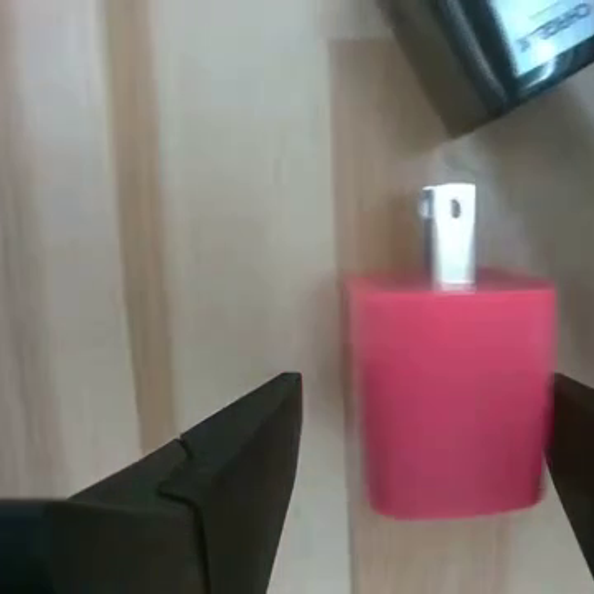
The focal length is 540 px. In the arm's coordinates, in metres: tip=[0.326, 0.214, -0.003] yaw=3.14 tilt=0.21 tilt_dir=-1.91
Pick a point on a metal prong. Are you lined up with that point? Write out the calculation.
Metal prong: pixel (447, 236)
Spot straight below the gripper: (424, 391)
Offset right in the image ≈ 0.002 m
Offset up in the image ≈ 0.032 m
Image right, in the arm's axes = (cos(yaw), sin(yaw)) = (cos(3.14), sin(3.14)) = (-1.000, 0.002)
Image up, in the arm's axes = (-sin(yaw), cos(yaw)) = (-0.002, -1.000)
Move = offset right * image right + offset up * image up = 0.002 * (-1.000, 0.002) + 0.032 * (-0.002, -1.000) = (-0.002, -0.032) m
Target = tip + move = (0.326, 0.214) + (-0.002, -0.032) = (0.324, 0.182) m
Distance to move = sqrt((-0.002)^2 + (-0.032)^2) = 0.032 m
Lined up (within 0.02 m)? 0.032 >= 0.02, so no
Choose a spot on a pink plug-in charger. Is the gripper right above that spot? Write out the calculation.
Pink plug-in charger: pixel (451, 396)
Spot straight below the gripper: (424, 391)
Offset right in the image ≈ 0.001 m
Offset up in the image ≈ 0.007 m
Image right, in the arm's axes = (cos(yaw), sin(yaw)) = (cos(3.14), sin(3.14)) = (-1.000, 0.002)
Image up, in the arm's axes = (-sin(yaw), cos(yaw)) = (-0.002, -1.000)
Move = offset right * image right + offset up * image up = 0.001 * (-1.000, 0.002) + 0.007 * (-0.002, -1.000) = (-0.001, -0.007) m
Target = tip + move = (0.326, 0.214) + (-0.001, -0.007) = (0.325, 0.207) m
Distance to move = sqrt((-0.001)^2 + (-0.007)^2) = 0.007 m
Lined up (within 0.02 m)? 0.007 < 0.02, so yes
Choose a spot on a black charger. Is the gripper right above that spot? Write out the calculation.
Black charger: pixel (504, 48)
Spot straight below the gripper: (424, 391)
Offset right in the image ≈ 0.007 m
Offset up in the image ≈ 0.060 m
Image right, in the arm's axes = (cos(yaw), sin(yaw)) = (cos(3.14), sin(3.14)) = (-1.000, 0.002)
Image up, in the arm's axes = (-sin(yaw), cos(yaw)) = (-0.002, -1.000)
Move = offset right * image right + offset up * image up = 0.007 * (-1.000, 0.002) + 0.060 * (-0.002, -1.000) = (-0.007, -0.060) m
Target = tip + move = (0.326, 0.214) + (-0.007, -0.060) = (0.319, 0.154) m
Distance to move = sqrt((-0.007)^2 + (-0.060)^2) = 0.060 m
Lined up (within 0.02 m)? 0.060 >= 0.02, so no
